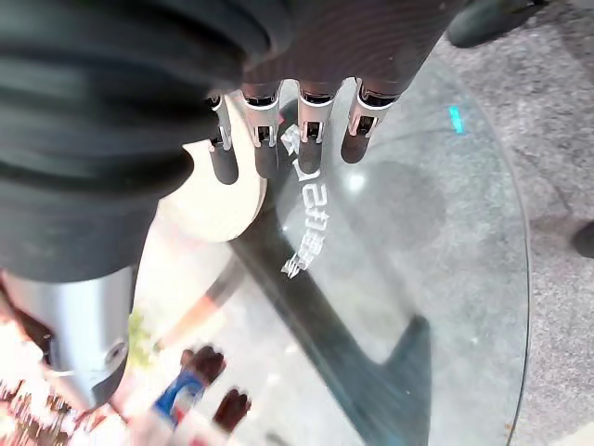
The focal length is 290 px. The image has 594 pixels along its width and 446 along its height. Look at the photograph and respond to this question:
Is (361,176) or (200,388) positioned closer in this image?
(361,176)

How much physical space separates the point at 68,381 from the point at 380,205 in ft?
0.942

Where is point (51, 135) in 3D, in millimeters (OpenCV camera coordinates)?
(-31, -14, 40)

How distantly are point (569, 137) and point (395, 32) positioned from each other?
630 mm

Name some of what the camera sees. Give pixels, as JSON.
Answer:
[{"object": "plate", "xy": [218, 209]}]

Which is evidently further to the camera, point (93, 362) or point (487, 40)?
point (487, 40)

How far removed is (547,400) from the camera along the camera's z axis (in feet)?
2.345

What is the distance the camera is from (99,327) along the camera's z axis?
2.45 inches

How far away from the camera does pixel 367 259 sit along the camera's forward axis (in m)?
0.332

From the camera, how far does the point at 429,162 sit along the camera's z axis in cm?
27.3

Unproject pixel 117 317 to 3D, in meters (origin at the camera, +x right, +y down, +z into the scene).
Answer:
(-0.036, 0.018, 0.065)

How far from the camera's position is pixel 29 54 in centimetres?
3.4

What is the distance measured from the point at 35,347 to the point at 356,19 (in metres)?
0.094

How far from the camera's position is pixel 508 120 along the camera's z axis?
51.1cm

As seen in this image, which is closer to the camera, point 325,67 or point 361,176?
point 325,67

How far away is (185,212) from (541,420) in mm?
1003

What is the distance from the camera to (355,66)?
0.248 ft

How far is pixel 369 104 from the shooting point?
0.110m
